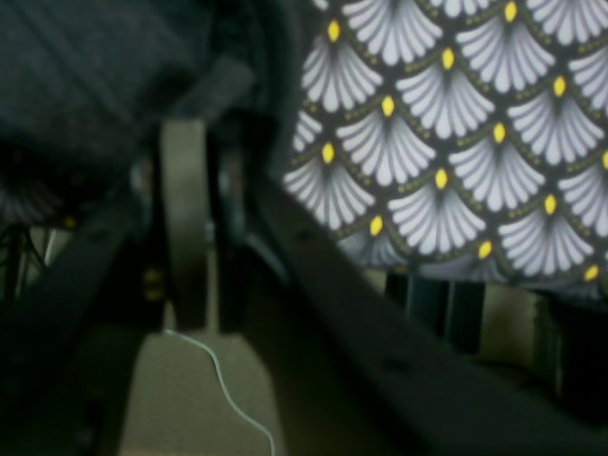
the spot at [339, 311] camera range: 69 mm.
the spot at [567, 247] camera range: 188 mm.
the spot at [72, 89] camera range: 117 mm.
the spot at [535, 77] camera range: 180 mm.
